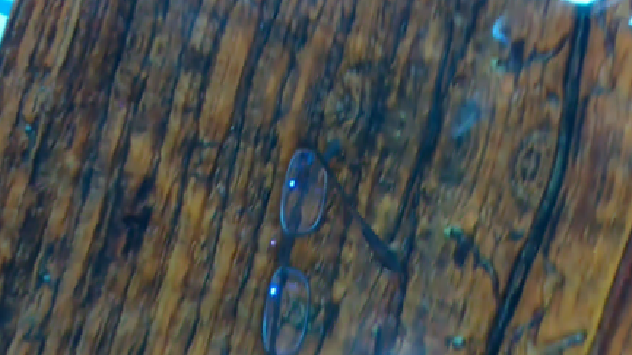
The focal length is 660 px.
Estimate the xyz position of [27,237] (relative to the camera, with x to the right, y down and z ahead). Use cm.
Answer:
(-16.5, 3.4, 37.0)

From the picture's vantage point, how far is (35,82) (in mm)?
380

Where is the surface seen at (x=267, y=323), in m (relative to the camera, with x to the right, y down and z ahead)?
(-0.028, 0.086, 0.382)

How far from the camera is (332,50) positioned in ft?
1.32

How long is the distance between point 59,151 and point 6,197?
3.9 cm

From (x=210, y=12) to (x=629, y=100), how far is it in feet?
0.86

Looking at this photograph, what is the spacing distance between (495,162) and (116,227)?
23.0 cm

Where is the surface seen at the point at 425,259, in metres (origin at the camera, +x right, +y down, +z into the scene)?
(0.066, 0.049, 0.397)

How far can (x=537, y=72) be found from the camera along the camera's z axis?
417 millimetres

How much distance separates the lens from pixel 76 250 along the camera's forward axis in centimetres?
37.3

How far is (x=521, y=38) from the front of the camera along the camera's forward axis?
41.8cm

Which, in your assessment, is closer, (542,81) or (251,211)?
(251,211)

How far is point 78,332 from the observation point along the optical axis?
0.37 m

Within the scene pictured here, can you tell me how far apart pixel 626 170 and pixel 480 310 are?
0.13 meters

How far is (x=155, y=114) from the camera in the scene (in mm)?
386

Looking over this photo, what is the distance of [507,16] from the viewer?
418mm

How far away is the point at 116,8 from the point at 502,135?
9.58 inches

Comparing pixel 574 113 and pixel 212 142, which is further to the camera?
pixel 574 113

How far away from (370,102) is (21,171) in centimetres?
20.7

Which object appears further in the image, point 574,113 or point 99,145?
point 574,113

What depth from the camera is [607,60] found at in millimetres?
423
